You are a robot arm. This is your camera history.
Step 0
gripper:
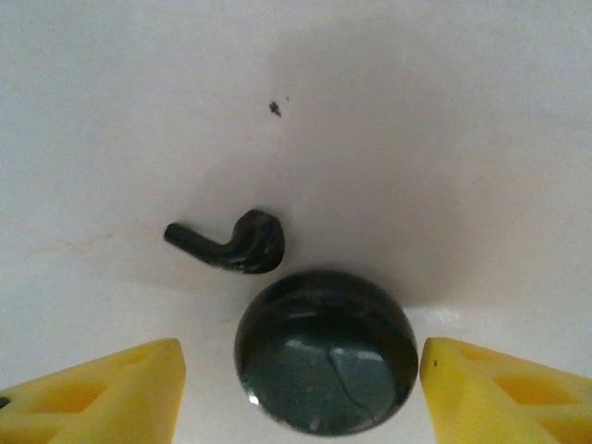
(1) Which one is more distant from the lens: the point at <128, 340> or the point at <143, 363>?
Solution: the point at <128, 340>
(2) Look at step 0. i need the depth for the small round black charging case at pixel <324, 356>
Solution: 8.6 cm
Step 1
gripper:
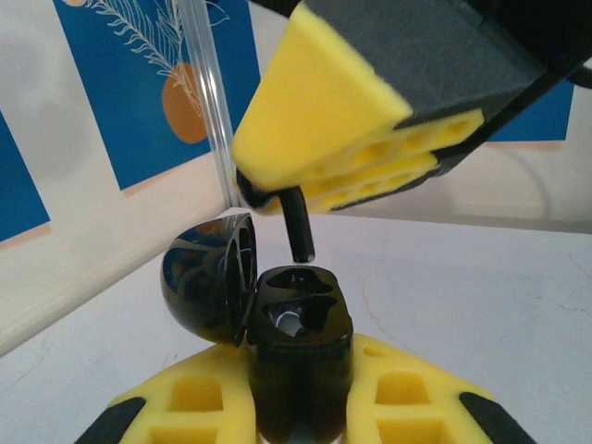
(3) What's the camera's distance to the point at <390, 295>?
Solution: 46.8 cm
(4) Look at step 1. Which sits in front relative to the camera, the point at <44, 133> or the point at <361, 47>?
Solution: the point at <361, 47>
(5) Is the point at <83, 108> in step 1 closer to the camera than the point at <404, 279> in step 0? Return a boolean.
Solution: false
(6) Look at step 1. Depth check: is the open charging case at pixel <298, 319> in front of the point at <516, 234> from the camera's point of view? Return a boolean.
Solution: true
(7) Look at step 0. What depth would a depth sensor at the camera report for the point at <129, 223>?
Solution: 10.2 cm
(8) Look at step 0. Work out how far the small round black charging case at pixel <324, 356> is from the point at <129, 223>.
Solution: 6.4 cm
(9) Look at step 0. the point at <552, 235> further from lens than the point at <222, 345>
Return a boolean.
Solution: false
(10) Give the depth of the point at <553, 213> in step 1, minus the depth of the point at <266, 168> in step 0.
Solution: 50.3 cm
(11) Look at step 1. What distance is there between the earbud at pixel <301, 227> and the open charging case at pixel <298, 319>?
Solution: 2.5 cm
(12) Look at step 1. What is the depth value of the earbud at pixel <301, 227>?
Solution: 9.1 cm
